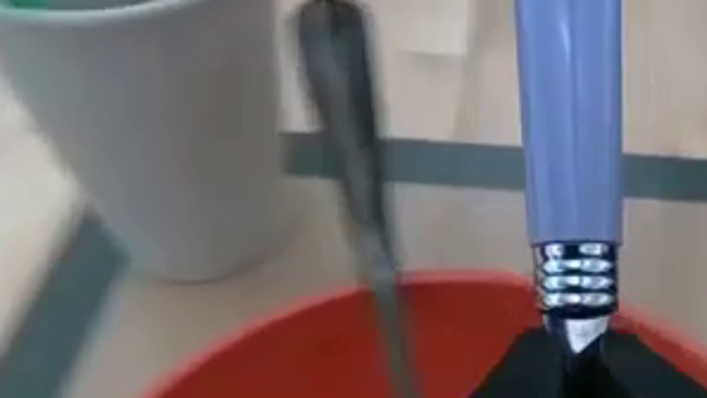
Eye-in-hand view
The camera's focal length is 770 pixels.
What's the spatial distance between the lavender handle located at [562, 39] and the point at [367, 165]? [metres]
Approx. 0.079 metres
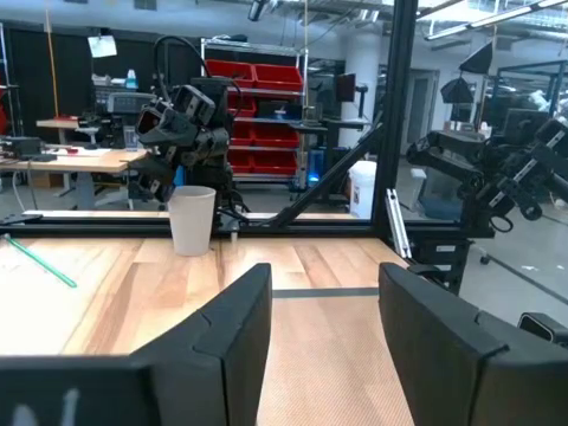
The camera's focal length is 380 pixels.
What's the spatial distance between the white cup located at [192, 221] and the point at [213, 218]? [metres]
Approx. 0.104 metres
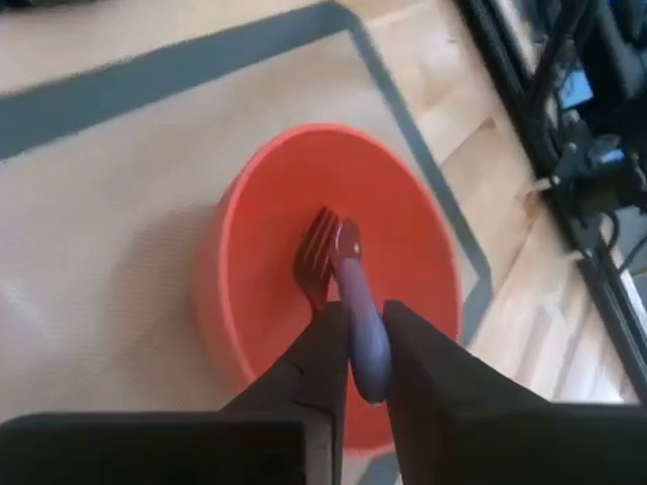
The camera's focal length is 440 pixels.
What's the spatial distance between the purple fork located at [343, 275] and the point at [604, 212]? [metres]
Approx. 0.538 metres
